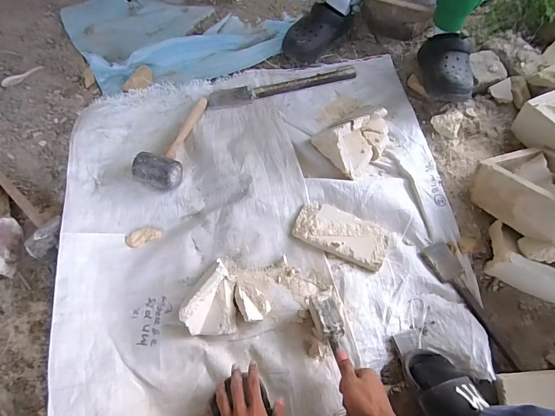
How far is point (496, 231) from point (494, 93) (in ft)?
1.307

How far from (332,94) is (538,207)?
1.810 ft

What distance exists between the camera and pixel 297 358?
2.039ft

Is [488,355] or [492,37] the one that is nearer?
[488,355]

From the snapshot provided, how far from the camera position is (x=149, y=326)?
650 mm

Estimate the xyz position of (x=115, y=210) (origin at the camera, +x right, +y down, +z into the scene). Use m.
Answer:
(-0.361, 0.005, 0.755)

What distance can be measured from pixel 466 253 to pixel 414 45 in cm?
64.9

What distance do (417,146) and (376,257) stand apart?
32.1cm

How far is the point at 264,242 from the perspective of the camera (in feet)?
2.381

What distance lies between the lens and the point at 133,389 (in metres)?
0.591

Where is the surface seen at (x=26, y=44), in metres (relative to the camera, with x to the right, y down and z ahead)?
(-0.752, -0.490, 1.015)

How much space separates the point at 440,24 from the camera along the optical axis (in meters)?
0.865

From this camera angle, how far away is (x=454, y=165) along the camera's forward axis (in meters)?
0.819

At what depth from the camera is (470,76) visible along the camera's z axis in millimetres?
853

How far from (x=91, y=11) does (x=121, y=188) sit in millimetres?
689

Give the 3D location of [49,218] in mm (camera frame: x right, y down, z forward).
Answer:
(-492, 23, 731)

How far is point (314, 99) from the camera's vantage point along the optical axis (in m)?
0.927

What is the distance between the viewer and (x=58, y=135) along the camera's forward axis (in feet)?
2.817

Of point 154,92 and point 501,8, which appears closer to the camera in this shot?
point 154,92

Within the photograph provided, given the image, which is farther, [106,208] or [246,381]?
[106,208]

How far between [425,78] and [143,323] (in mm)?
913

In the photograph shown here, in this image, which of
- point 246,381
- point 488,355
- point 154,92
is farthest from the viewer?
point 154,92

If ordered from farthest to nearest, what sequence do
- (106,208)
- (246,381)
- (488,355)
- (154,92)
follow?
1. (154,92)
2. (106,208)
3. (488,355)
4. (246,381)
